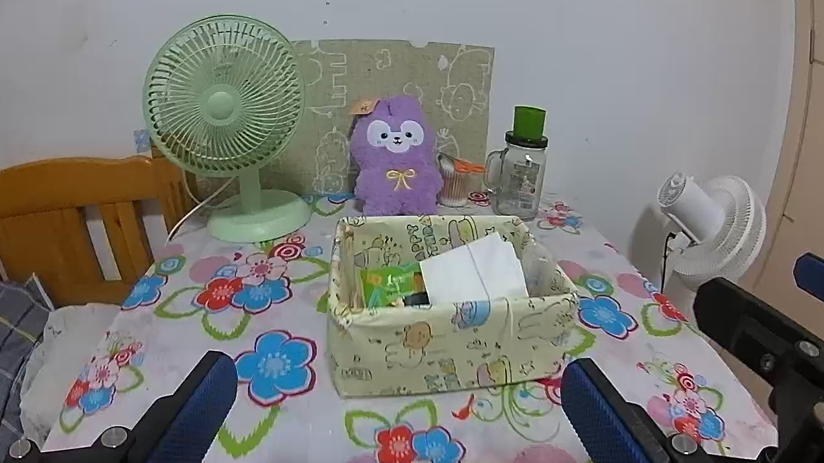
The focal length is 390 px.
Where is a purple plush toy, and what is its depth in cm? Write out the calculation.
Location: (391, 142)
Endpoints: (356, 161), (434, 152)
Span in pixels = √((434 - 356)² + (161 - 152)²) = 79 px
True span ≈ 12.7 cm
Depth = focal length × true span / span in pixels = 390 × 12.7 / 79 = 62.7 cm
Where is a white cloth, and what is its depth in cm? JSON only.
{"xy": [73, 331], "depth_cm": 45.8}
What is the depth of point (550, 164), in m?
0.754
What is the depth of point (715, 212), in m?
0.642
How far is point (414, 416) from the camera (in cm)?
29.8
